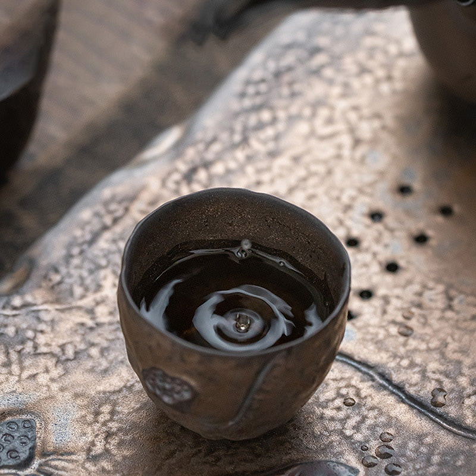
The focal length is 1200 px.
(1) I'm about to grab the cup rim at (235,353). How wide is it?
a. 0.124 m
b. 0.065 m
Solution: b
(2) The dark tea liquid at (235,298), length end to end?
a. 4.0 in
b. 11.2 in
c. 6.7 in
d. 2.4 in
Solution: d
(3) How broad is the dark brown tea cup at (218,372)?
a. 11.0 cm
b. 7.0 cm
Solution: b
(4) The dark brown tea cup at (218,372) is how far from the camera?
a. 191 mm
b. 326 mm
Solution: b
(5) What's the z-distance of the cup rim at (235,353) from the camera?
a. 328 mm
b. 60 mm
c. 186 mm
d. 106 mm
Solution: a
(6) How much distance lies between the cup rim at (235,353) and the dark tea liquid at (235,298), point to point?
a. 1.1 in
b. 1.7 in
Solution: b
